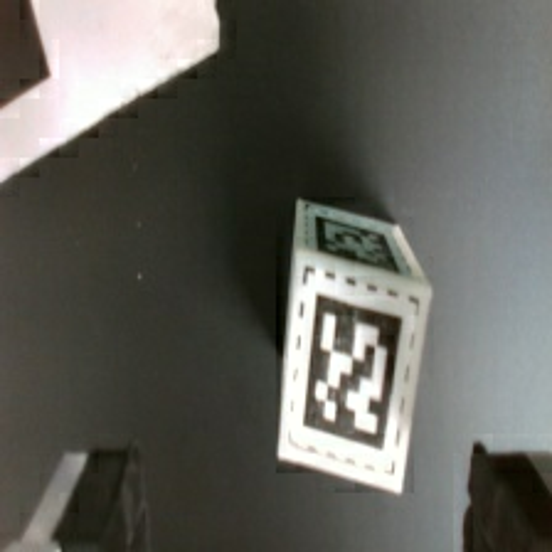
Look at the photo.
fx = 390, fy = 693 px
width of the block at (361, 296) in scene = 3.1 cm
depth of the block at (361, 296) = 8.9 cm
